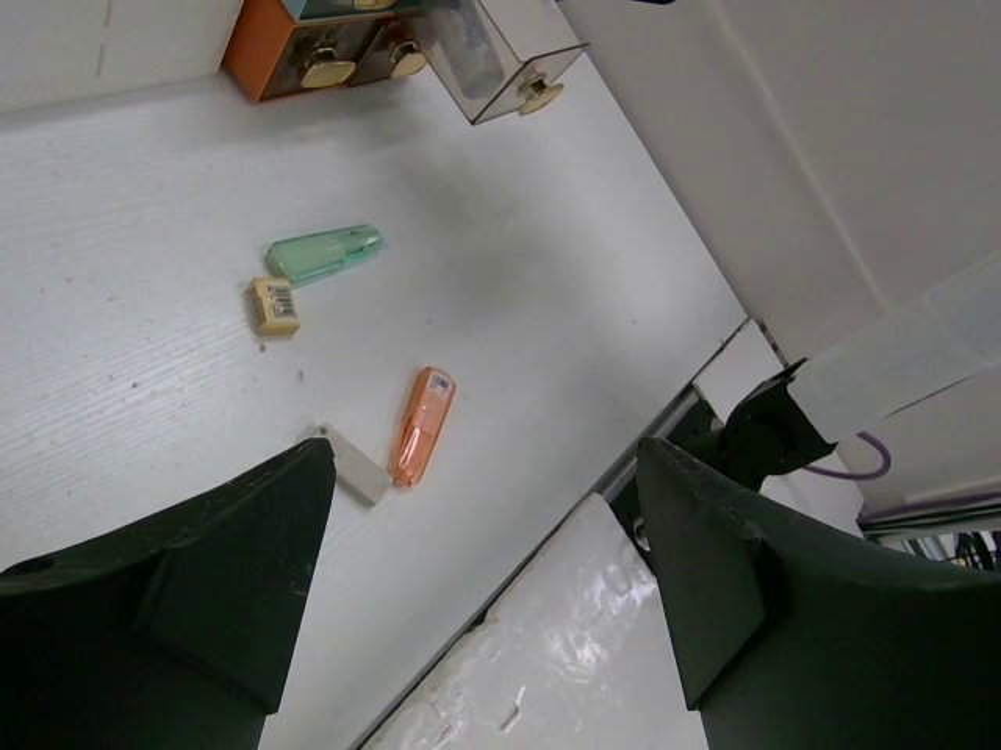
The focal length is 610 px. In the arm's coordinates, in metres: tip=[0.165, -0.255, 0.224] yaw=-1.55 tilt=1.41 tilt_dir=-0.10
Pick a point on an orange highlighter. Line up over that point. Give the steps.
Orange highlighter: pixel (419, 427)
Going straight down, the gripper lands at: (233, 580)
Gap right in the picture ≈ 0.092 m
Gap up in the picture ≈ 0.104 m
Picture right, in the arm's axes = (cos(yaw), sin(yaw)) = (cos(-1.55), sin(-1.55)) = (0.021, -1.000)
Picture up, in the arm's axes = (-sin(yaw), cos(yaw)) = (1.000, 0.021)
Move = gap right · picture right + gap up · picture up = 0.092 · (0.021, -1.000) + 0.104 · (1.000, 0.021) = (0.106, -0.090) m
New position = tip + move = (0.165, -0.255) + (0.106, -0.090) = (0.271, -0.345) m
Length of the move = √(0.106² + (-0.090)²) = 0.139 m
Lined up already (within 0.02 m)? 0.139 ≥ 0.02, so no
